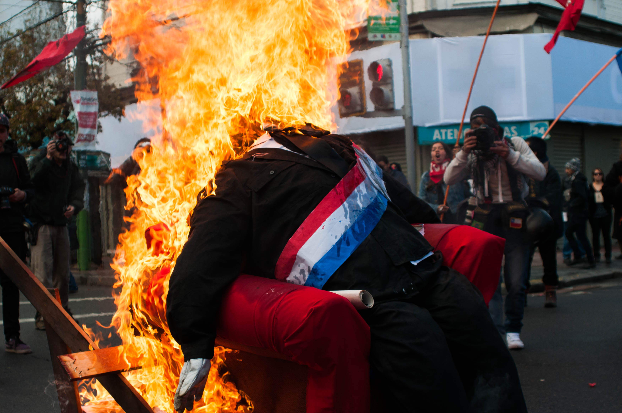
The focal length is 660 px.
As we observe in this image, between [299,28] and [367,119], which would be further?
[367,119]

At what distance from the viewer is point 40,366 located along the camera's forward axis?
5.42m

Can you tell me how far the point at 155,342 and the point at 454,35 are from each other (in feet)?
45.0

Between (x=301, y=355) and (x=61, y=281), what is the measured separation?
5540 millimetres

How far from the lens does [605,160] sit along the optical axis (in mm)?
16884

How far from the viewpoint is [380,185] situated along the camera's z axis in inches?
117

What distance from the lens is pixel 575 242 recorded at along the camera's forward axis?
1231 centimetres

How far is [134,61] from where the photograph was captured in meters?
13.0

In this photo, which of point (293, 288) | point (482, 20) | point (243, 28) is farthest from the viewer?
point (482, 20)

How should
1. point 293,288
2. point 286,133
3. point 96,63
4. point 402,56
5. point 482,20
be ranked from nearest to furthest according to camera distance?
point 293,288 → point 286,133 → point 402,56 → point 482,20 → point 96,63

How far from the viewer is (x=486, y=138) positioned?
5.36 metres

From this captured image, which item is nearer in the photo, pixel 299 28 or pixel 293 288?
pixel 293 288

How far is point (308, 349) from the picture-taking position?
207cm

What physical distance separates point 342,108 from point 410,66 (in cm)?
233

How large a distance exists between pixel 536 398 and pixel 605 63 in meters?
14.7

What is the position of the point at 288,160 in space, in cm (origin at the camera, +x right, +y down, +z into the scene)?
(-9, -19, 271)

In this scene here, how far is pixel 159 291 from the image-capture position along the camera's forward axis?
263 centimetres

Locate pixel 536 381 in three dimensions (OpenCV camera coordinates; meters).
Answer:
(1.61, 1.25, 4.72)

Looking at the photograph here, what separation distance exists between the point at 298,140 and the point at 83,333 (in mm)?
1258

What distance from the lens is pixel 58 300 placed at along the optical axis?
318 cm

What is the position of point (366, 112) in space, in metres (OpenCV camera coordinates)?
(1.33, -2.26, 15.95)

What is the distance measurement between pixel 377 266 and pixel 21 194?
14.5 feet

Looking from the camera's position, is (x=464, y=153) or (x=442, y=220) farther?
(x=442, y=220)
